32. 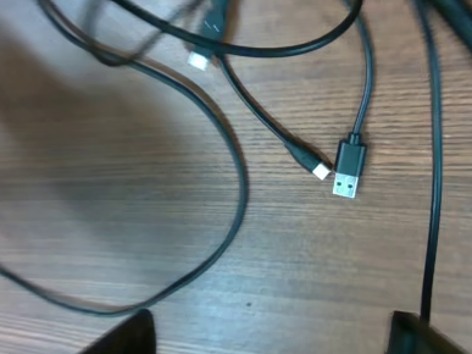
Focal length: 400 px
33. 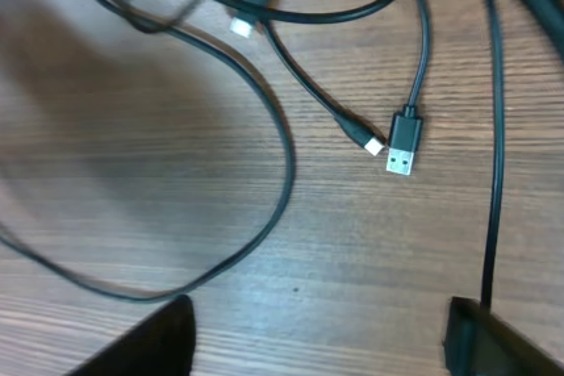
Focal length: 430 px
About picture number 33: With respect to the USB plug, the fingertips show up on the left side of the frame.
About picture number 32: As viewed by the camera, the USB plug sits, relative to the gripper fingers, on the right.
